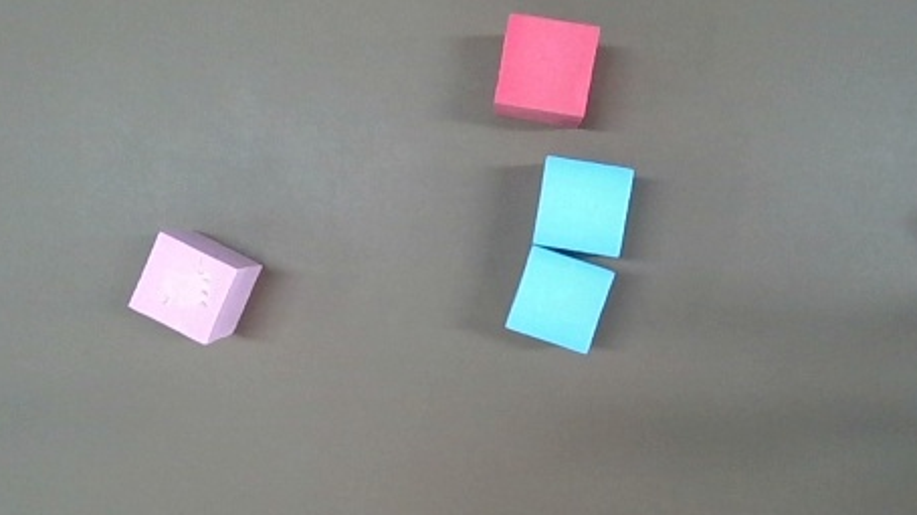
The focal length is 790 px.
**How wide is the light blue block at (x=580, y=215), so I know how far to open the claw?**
Maybe 6 centimetres.

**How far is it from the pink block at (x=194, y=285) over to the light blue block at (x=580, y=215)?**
It comes to 27 centimetres.

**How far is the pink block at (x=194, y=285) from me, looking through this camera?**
It's roughly 55 centimetres from the lens.

